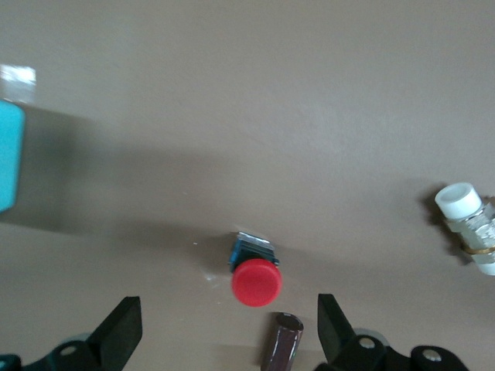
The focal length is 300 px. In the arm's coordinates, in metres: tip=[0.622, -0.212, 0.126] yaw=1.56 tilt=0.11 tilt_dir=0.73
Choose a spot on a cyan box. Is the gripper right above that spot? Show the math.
Cyan box: at (7, 154)
Going straight down, the gripper lands at: (229, 230)
Error right in the image ≈ -0.181 m
Error up in the image ≈ 0.079 m
Image right, in the arm's axes = (cos(yaw), sin(yaw)) = (cos(1.56), sin(1.56)) = (0.011, 1.000)
Image up, in the arm's axes = (-sin(yaw), cos(yaw)) = (-1.000, 0.011)
Move = error right * image right + error up * image up = -0.181 * (0.011, 1.000) + 0.079 * (-1.000, 0.011) = (-0.081, -0.180) m
Goal = tip + move = (0.622, -0.212) + (-0.081, -0.180) = (0.541, -0.392) m
Length of the move = sqrt((-0.081)^2 + (-0.180)^2) = 0.197 m
Lined up (within 0.02 m)? 0.197 >= 0.02, so no
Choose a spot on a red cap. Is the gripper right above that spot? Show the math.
Red cap: at (255, 283)
Going straight down, the gripper lands at: (229, 230)
Error right in the image ≈ 0.018 m
Error up in the image ≈ -0.018 m
Image right, in the arm's axes = (cos(yaw), sin(yaw)) = (cos(1.56), sin(1.56)) = (0.011, 1.000)
Image up, in the arm's axes = (-sin(yaw), cos(yaw)) = (-1.000, 0.011)
Move = error right * image right + error up * image up = 0.018 * (0.011, 1.000) + (-0.018) * (-1.000, 0.011) = (0.018, 0.018) m
Goal = tip + move = (0.622, -0.212) + (0.018, 0.018) = (0.640, -0.194) m
Length of the move = sqrt(0.018^2 + 0.018^2) = 0.025 m
Lined up (within 0.02 m)? 0.025 >= 0.02, so no
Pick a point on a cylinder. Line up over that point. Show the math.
Cylinder: at (281, 352)
Going straight down, the gripper lands at: (229, 230)
Error right in the image ≈ 0.048 m
Error up in the image ≈ -0.123 m
Image right, in the arm's axes = (cos(yaw), sin(yaw)) = (cos(1.56), sin(1.56)) = (0.011, 1.000)
Image up, in the arm's axes = (-sin(yaw), cos(yaw)) = (-1.000, 0.011)
Move = error right * image right + error up * image up = 0.048 * (0.011, 1.000) + (-0.123) * (-1.000, 0.011) = (0.124, 0.047) m
Goal = tip + move = (0.622, -0.212) + (0.124, 0.047) = (0.746, -0.165) m
Length of the move = sqrt(0.124^2 + 0.047^2) = 0.133 m
Lined up before the move (within 0.02 m)? 0.133 >= 0.02, so no
